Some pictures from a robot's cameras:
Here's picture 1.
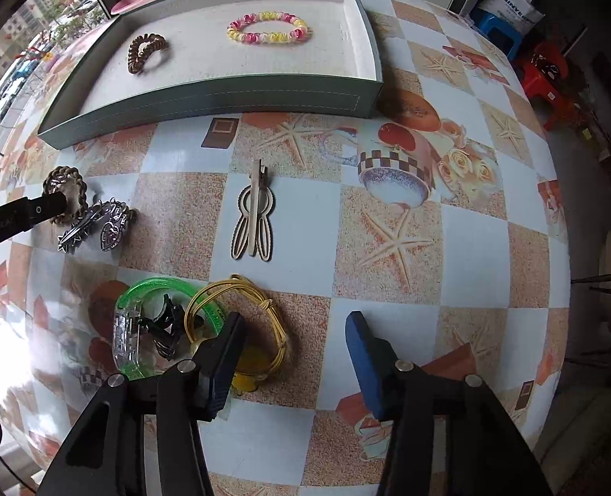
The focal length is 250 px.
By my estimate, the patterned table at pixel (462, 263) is 13.4 cm from the camera.
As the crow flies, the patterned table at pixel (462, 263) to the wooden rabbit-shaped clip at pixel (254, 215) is 13.0 cm.
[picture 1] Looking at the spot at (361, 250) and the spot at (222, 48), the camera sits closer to the spot at (361, 250).
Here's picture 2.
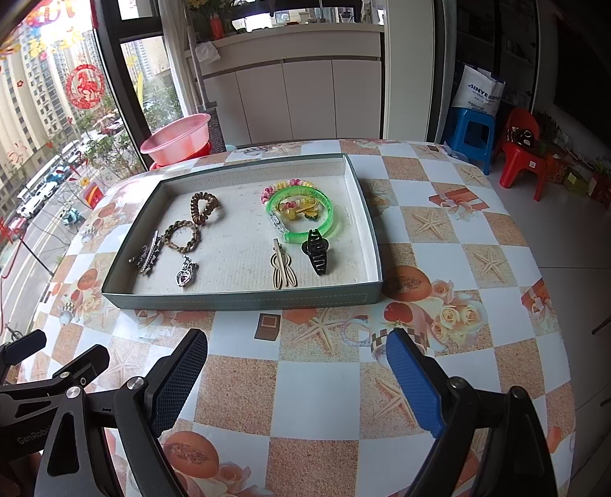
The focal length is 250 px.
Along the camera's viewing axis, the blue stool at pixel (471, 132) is 124.8 cm out.
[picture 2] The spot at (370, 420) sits 14.6 cm from the camera.
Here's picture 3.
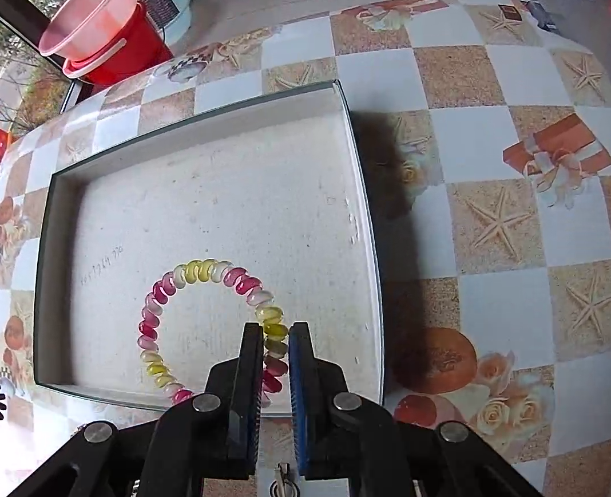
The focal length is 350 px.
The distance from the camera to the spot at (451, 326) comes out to 20.2 cm.
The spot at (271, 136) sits 26.5 cm from the camera.
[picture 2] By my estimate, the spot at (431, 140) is 130.0 cm from the camera.
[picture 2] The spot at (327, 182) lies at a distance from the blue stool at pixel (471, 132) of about 158.4 cm.
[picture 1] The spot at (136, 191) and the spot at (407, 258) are 17.5 cm apart.
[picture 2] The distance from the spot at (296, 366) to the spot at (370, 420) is 7.4 cm.
